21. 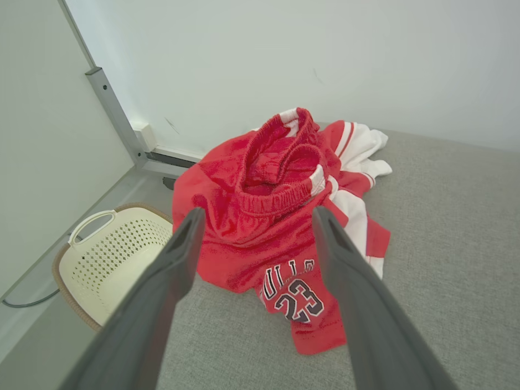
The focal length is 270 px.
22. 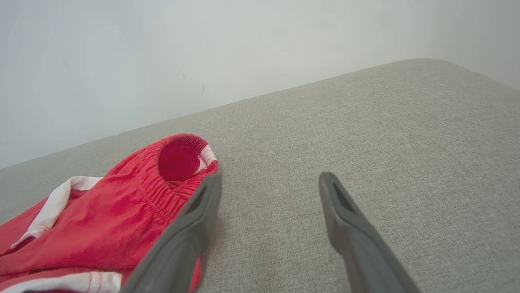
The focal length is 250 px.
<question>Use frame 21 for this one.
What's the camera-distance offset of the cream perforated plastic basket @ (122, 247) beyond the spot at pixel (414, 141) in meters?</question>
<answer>0.294</answer>
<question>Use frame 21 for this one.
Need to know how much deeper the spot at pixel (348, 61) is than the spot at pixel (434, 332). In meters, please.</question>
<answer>0.324</answer>
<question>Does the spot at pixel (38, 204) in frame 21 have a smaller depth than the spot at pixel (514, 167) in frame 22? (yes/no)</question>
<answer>no</answer>
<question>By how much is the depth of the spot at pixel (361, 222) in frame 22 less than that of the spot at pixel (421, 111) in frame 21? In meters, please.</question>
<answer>0.456</answer>
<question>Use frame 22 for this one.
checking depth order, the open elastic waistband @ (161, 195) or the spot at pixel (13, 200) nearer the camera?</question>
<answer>open elastic waistband @ (161, 195)</answer>
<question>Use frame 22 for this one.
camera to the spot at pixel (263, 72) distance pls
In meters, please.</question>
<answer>0.604</answer>
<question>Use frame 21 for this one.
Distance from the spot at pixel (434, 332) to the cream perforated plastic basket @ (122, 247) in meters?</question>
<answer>0.710</answer>
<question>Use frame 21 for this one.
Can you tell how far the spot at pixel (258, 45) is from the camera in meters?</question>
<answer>0.586</answer>
